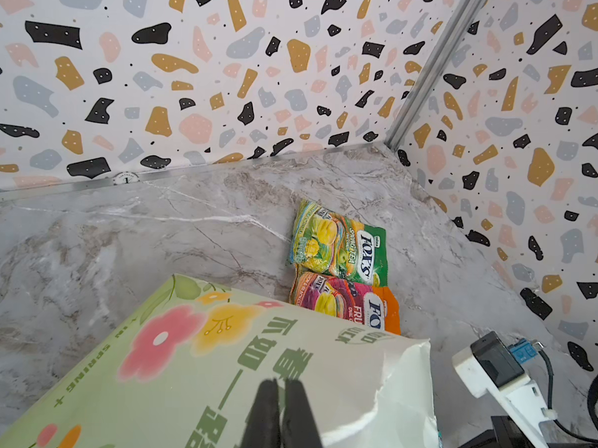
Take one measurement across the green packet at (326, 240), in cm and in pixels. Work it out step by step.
Real size ~ 16.2 cm
Edges: (293, 230), (386, 260)
Size in pixels = sqrt((386 - 293)**2 + (260 - 230)**2) = 98 px
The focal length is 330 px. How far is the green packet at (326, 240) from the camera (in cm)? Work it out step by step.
Depth = focal length * real size / size in pixels = 330 * 16.2 / 98 = 54.6 cm
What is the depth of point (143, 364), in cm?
22.5
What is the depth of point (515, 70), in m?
0.598
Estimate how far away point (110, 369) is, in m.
0.239
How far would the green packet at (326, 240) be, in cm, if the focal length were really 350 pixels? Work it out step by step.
Depth = focal length * real size / size in pixels = 350 * 16.2 / 98 = 57.9 cm
